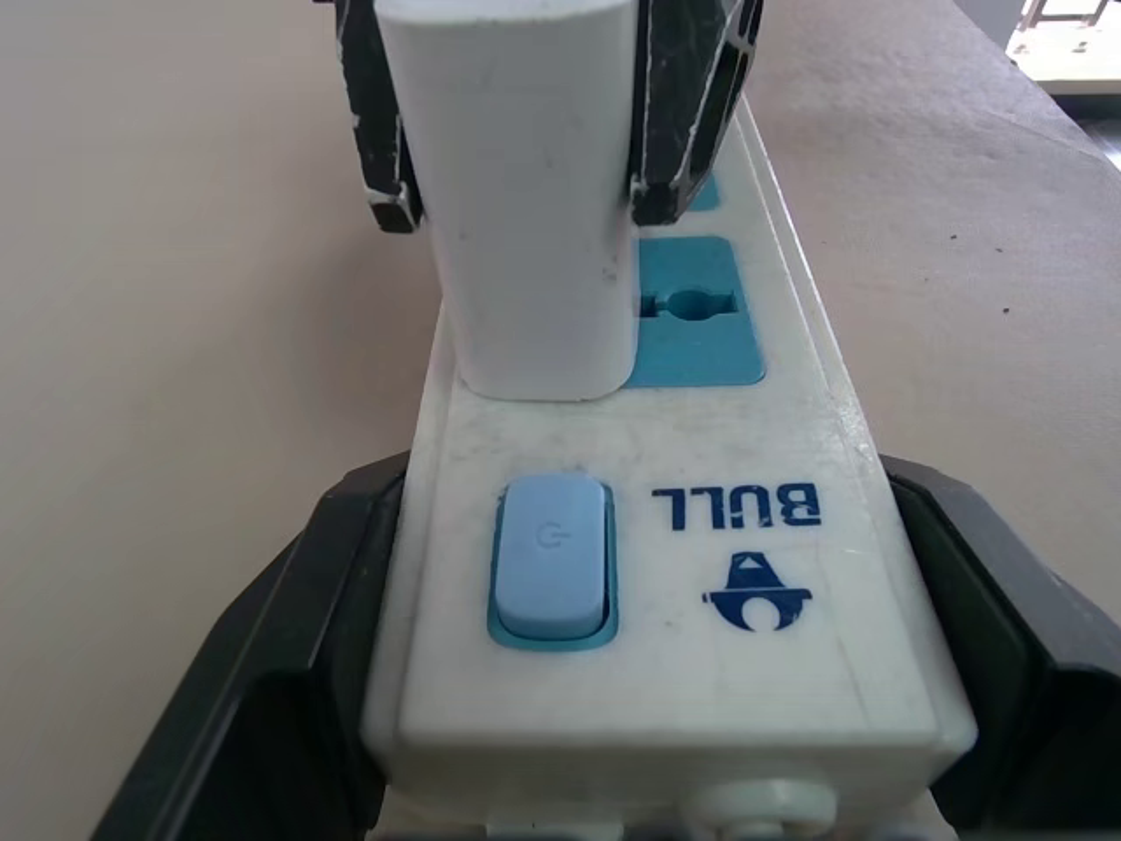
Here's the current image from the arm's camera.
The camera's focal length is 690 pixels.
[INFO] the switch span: 0.018 m
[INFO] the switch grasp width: 0.011 m
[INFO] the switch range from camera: 0.071 m
